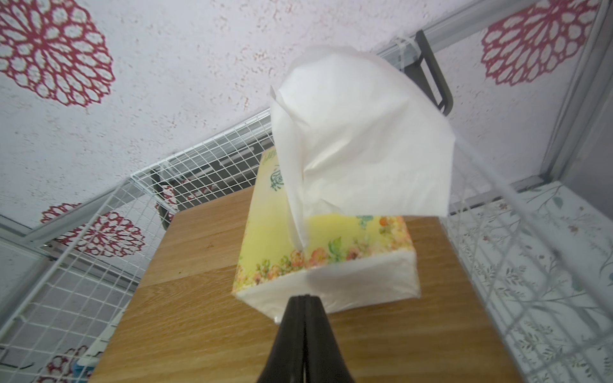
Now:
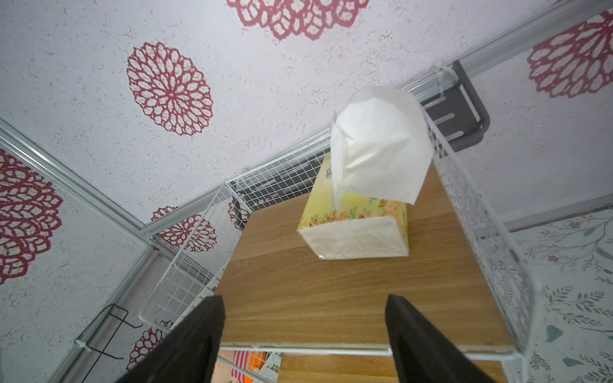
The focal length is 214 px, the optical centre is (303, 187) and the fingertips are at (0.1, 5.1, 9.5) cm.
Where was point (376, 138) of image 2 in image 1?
[347, 116]
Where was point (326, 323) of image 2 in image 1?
out of view
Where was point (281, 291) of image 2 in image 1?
[205, 335]
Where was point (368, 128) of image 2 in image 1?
[330, 103]
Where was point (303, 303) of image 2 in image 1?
[236, 360]
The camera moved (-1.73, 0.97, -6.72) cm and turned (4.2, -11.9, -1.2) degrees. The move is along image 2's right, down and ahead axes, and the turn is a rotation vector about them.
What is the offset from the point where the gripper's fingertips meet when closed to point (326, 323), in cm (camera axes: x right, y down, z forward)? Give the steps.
In image 1: out of view, so can't triangulate
Depth by eye ≈ 18.2 cm
Right of the camera ≈ 1.9 cm
Down from the camera ≈ 10.8 cm
From the fingertips = (right, down, depth) - fingertips = (1.9, 10.8, 18.2) - (0.1, 5.1, 9.5) = (1.8, 5.7, 8.7) cm
Would the fingertips close on that exact spot? no
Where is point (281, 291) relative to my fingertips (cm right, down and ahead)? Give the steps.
In image 1: (205, 335)
Lens distortion: small
With the camera's turn undone = (205, 335) rotated by (-4.2, 11.9, 1.2) degrees = (248, 346)
Shift in y = 346 - 291 = 55 px
Pixels from centre = 346 - 187 = 159 px
Depth = (focal length * move down - pixels from centre * move ahead) / shift = (214 * 0.97 - 159 * (-6.72)) / 55 = (207.58 - (-1068.48)) / 55 = 1276.06 / 55 = 23.2 cm
Right of the camera ≈ -2.4 cm
Down from the camera ≈ 10.5 cm
From the fingertips = (right, down, depth) - fingertips = (-2.4, 10.5, 23.2) - (0.1, 5.1, 9.5) = (-2.5, 5.4, 13.7) cm
Would the fingertips close on that exact spot? no
